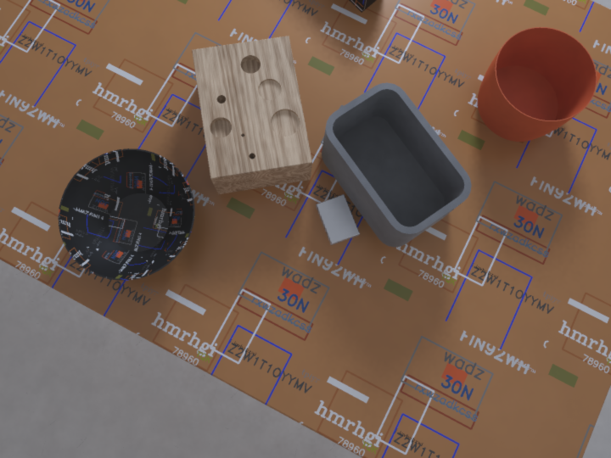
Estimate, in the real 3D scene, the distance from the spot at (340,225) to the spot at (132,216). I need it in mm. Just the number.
256
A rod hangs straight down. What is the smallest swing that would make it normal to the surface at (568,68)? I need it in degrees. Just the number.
86
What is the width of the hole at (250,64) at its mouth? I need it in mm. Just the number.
24
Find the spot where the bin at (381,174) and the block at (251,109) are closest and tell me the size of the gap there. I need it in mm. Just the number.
20
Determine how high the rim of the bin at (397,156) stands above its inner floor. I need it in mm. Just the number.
78
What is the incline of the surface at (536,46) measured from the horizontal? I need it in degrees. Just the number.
86
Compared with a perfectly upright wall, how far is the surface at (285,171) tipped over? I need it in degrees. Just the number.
0
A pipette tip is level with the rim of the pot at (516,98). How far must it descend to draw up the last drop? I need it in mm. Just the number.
80
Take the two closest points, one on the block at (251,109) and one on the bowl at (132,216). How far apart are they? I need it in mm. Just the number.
26
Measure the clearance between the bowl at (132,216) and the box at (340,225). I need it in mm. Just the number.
149
